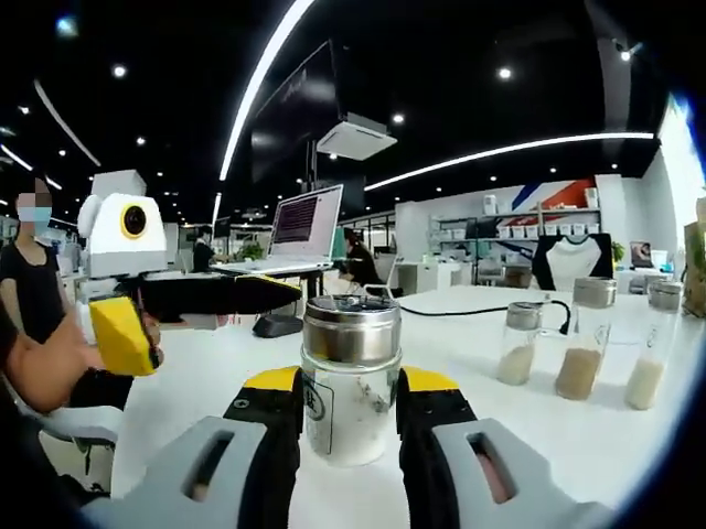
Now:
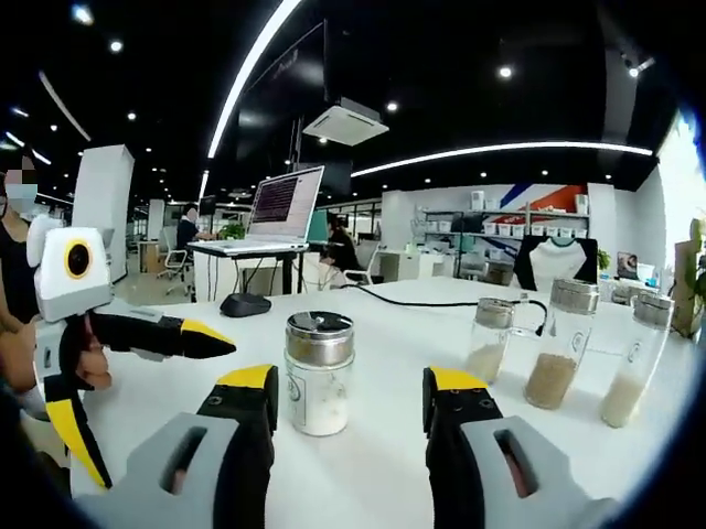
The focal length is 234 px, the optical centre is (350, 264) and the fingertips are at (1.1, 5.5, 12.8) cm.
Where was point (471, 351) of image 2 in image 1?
[503, 354]
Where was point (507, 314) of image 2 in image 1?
[535, 315]
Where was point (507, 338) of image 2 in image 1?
[536, 339]
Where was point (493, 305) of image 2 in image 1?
[522, 308]
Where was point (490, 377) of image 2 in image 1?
[523, 376]
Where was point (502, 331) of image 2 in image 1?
[531, 332]
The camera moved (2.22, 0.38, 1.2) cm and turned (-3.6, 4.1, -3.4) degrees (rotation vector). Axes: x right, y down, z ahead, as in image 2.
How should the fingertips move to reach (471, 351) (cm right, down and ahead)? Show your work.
Same point in image 1: (503, 354)
Lens distortion: too large to triangulate
Depth by eye ~ 21.0 cm
Right of the camera ~ 12.7 cm
Down from the camera ~ 9.1 cm
Offset = (right, down, depth) - fingertips = (12.7, 9.1, 21.0) - (1.1, 5.5, 12.8) = (11.6, 3.6, 8.2) cm
Would the fingertips close on that exact spot? no
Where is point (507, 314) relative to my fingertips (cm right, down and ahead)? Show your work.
Same point in image 1: (535, 315)
Lens distortion: too large to triangulate
Depth by eye ~ 18.8 cm
Right of the camera ~ 15.3 cm
Down from the camera ~ 4.9 cm
Offset = (right, down, depth) - fingertips = (15.3, 4.9, 18.8) - (1.1, 5.5, 12.8) = (14.2, -0.6, 6.0) cm
Would the fingertips close on that exact spot? no
